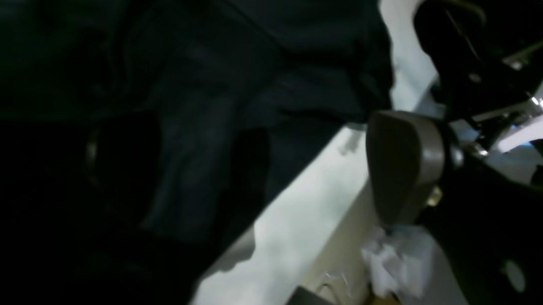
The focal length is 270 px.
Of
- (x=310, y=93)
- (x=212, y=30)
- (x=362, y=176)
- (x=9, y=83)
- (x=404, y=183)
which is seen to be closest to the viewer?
(x=404, y=183)

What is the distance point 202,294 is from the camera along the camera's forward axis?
19.1cm

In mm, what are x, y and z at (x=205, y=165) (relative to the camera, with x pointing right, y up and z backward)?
(-43, -9, -176)

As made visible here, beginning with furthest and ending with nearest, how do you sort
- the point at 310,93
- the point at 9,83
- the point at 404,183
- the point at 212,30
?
1. the point at 310,93
2. the point at 212,30
3. the point at 9,83
4. the point at 404,183

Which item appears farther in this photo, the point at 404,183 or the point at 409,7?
the point at 409,7

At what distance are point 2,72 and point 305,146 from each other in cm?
20.0

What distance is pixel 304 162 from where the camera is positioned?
24.6cm

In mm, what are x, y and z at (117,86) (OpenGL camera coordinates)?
(-82, 35, -142)

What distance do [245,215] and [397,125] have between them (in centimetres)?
14.6

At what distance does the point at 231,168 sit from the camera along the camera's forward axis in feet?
0.63

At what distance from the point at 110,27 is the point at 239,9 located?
3.52 inches

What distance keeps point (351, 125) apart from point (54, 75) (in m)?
0.26

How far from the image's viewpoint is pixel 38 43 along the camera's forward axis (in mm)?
119

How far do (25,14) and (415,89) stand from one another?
46.2cm

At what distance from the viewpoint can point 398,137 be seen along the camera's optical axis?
73 millimetres

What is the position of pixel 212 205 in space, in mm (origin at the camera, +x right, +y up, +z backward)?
(-40, -35, -182)

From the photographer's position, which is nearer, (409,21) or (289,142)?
(289,142)

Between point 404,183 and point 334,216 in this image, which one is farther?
point 334,216

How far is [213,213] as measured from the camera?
0.598 ft

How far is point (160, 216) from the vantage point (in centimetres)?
14.3

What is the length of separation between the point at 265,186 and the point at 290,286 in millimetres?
114

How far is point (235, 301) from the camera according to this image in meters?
0.21

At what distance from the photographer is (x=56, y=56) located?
0.409ft
